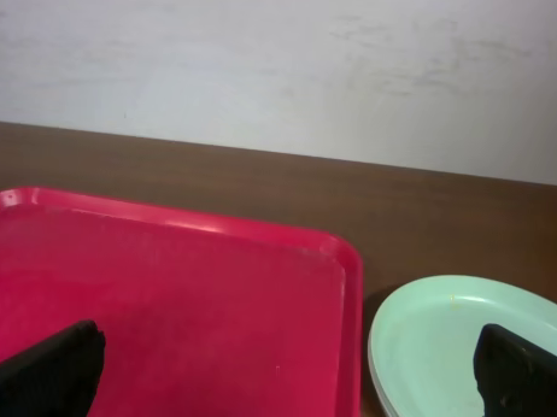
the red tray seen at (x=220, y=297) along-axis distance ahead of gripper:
0.204 m
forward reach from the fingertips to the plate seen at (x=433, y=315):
0.189 m
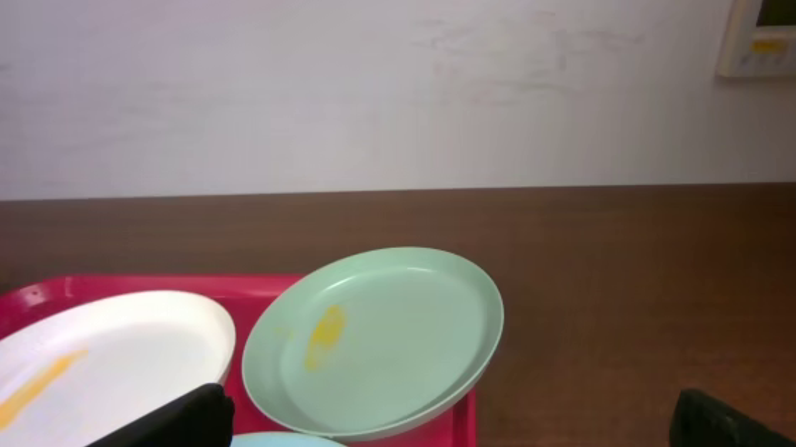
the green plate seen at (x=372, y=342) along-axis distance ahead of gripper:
0.213 m
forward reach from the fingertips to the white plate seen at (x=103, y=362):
0.201 m
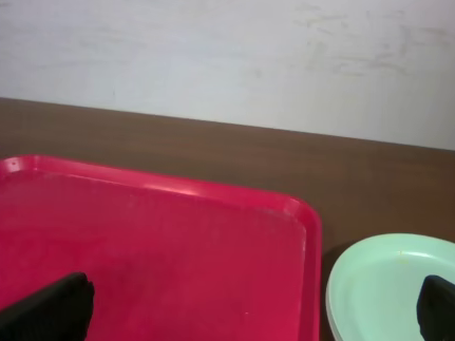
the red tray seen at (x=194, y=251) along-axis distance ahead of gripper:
0.205 m
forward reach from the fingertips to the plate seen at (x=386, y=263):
0.194 m
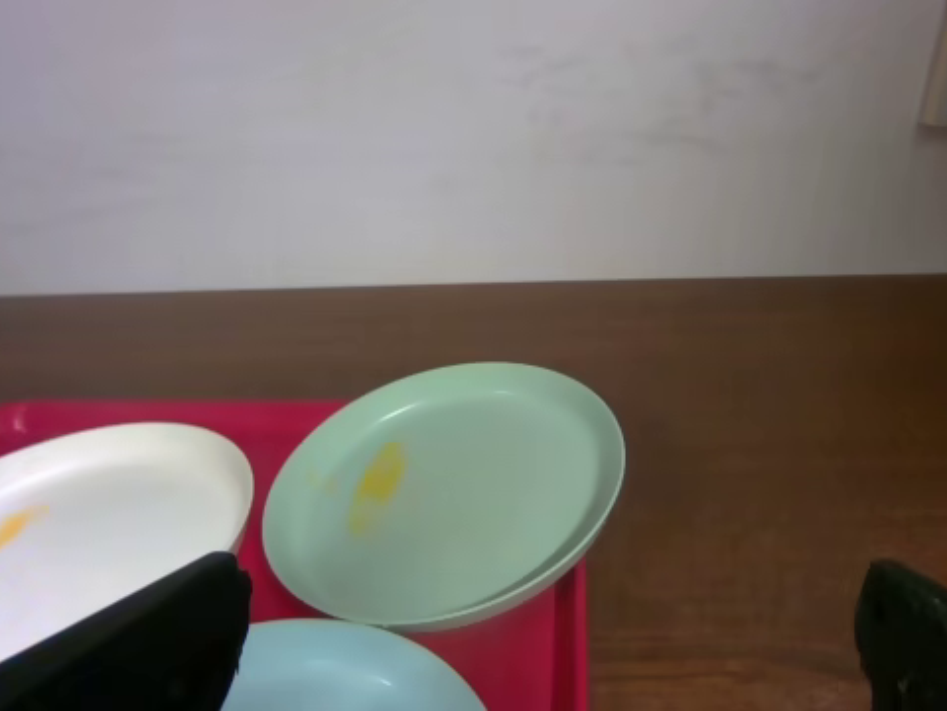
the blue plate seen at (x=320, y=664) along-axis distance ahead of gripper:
0.110 m
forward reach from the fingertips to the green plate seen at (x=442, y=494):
0.213 m
